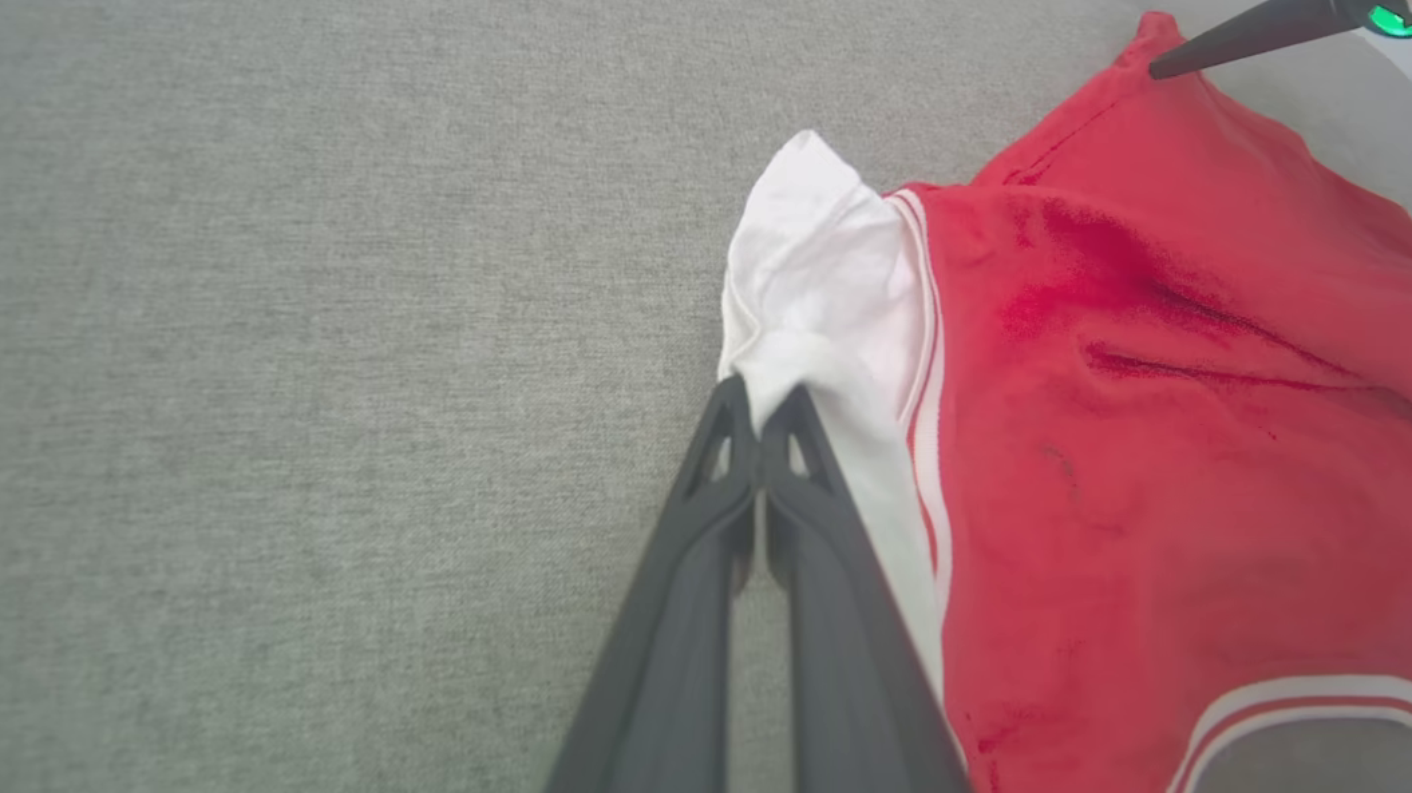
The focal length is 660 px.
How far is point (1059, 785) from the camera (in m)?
0.158
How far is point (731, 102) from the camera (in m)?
0.247
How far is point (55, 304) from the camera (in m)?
0.154
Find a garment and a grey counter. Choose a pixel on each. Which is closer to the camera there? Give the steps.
Garment: pixel (1202, 448), depth ≈ 22.5 cm
Grey counter: pixel (267, 289), depth ≈ 16.9 cm
Comparison: 16.9 < 22.5
Closer to the camera: grey counter
